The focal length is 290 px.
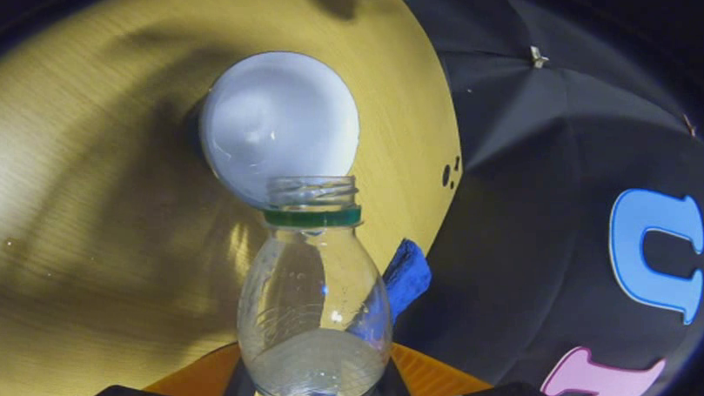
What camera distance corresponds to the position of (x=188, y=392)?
6.5 centimetres

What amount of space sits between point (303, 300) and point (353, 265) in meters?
0.022

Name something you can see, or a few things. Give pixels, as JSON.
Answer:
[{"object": "teacup", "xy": [278, 120]}, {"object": "water bottle", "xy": [313, 306]}]

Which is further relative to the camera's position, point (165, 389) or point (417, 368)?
point (417, 368)

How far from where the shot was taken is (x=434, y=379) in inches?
3.38

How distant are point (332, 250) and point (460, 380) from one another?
0.077m

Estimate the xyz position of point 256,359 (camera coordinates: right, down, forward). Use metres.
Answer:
(-0.034, 0.066, 0.085)

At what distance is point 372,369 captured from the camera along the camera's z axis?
9.1 centimetres

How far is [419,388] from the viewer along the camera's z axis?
3.17 inches

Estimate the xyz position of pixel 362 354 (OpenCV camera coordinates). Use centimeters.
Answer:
(0.6, 6.2, 8.8)

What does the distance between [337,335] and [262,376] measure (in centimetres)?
3.7

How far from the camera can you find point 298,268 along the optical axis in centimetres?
8.9

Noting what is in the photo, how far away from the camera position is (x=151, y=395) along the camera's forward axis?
5.2 centimetres

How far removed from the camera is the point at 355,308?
3.55 inches

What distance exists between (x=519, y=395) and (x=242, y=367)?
0.113 m

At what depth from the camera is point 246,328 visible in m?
0.089

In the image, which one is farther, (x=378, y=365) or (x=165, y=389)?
(x=378, y=365)
